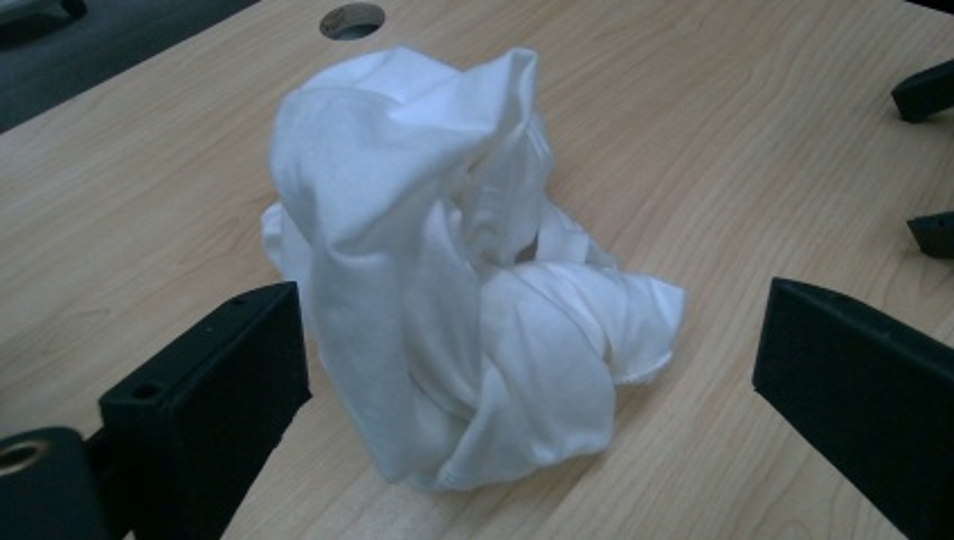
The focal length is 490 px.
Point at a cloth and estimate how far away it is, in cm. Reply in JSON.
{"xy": [460, 304], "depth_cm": 13.0}
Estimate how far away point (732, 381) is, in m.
0.196
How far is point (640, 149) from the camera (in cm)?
26.8
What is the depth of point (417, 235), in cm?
12.1
